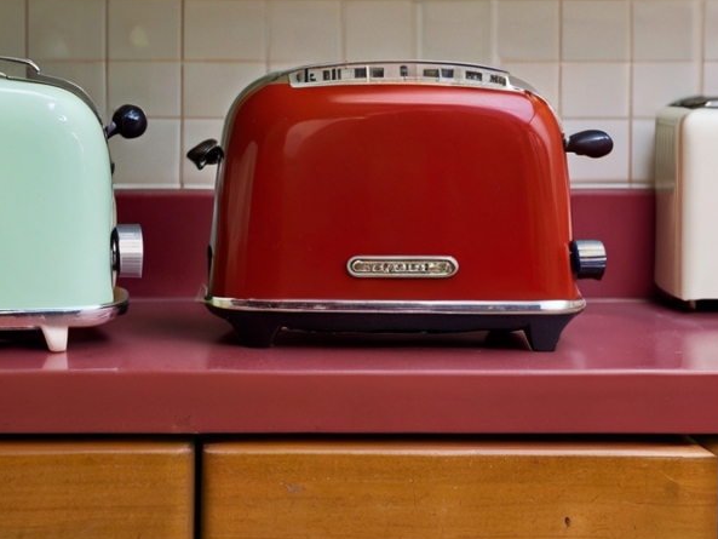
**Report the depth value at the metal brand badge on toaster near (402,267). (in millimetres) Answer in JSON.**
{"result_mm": 1169}

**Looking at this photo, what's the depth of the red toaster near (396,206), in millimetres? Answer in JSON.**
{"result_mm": 1173}

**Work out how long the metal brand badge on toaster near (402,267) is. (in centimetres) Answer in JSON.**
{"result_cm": 7.9}

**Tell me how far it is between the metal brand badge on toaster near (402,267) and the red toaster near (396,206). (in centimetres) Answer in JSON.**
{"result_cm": 4.3}

